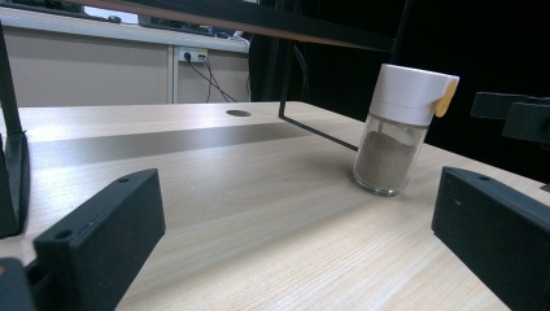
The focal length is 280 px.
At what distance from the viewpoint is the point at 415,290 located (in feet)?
0.62

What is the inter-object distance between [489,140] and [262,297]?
3.704 ft

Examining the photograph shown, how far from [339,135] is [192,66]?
1456 mm

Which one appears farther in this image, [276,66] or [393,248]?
[276,66]

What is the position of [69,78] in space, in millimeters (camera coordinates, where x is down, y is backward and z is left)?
(-387, -1390, 1023)

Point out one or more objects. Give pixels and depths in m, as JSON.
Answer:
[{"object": "shaker", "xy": [401, 130], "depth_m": 0.275}]

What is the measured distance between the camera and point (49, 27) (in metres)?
1.27

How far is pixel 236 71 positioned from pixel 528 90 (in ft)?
5.11

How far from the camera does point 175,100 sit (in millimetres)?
1750

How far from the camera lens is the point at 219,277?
17.2 centimetres

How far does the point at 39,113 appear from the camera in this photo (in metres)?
0.42

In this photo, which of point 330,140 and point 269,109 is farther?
point 269,109

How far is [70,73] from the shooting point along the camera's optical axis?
1385 millimetres

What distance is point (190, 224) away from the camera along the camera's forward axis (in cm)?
21.7

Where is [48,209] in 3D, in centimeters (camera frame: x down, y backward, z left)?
(4.2, -22.1, 17.9)

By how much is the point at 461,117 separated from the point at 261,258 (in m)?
1.12

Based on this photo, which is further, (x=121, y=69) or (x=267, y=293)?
(x=121, y=69)

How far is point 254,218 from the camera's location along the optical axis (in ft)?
0.79
